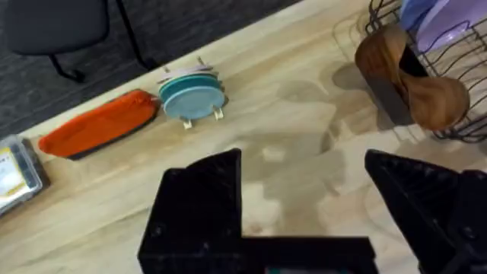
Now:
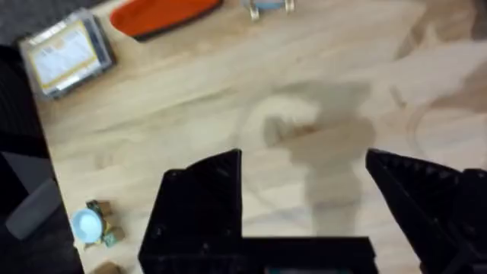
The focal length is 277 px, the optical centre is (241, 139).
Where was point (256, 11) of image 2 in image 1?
[188, 122]
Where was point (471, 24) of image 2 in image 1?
[375, 118]
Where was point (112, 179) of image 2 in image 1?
out of view
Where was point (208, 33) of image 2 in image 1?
[145, 145]
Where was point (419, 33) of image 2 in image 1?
[335, 128]
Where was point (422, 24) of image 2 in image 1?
[336, 121]
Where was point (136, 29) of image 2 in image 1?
[68, 150]
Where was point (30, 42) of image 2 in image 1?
out of view
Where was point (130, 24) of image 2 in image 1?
[61, 147]
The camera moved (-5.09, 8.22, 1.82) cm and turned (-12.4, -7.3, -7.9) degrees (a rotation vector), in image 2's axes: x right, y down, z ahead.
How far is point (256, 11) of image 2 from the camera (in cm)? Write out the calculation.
Same point in image 1: (188, 122)
Lens distortion: small
With the camera's turn undone = (188, 122) rotated by (12.4, 7.3, 7.9) degrees = (230, 56)
Parallax in y = 56 − 11 = 45 px
Pixels from centre = 56 − 139 = -83 px
Depth = (focal length × move down − pixels from centre × move ahead) / parallax = (277 × 8.22 − (-83) × 1.82) / 45 = (2276.94 − (-151.06)) / 45 = 2428 / 45 = 54.0 cm
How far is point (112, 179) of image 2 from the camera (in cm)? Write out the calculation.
Same point in image 1: out of view, so can't triangulate
Depth ≈ 64.8 cm
